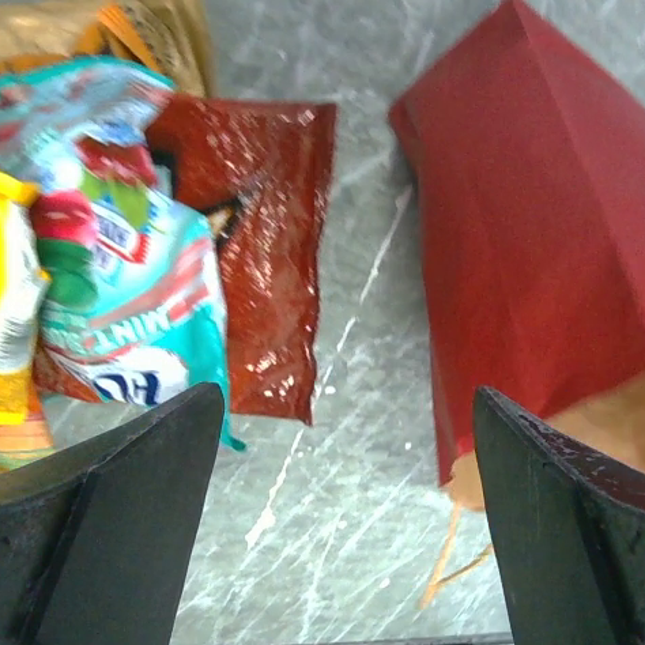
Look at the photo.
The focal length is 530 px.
Aligning the TCP with the red packet at [253, 245] requires a shift to the left.
The approach-axis offset between the TCP and the red packet at [253, 245] is 11.5cm.
Measured at the fingertips, my distance to the bag at [573, 245] is 13.7cm.
The distance from the fingertips to the teal-and-white packet at [125, 291] is 11.9cm.
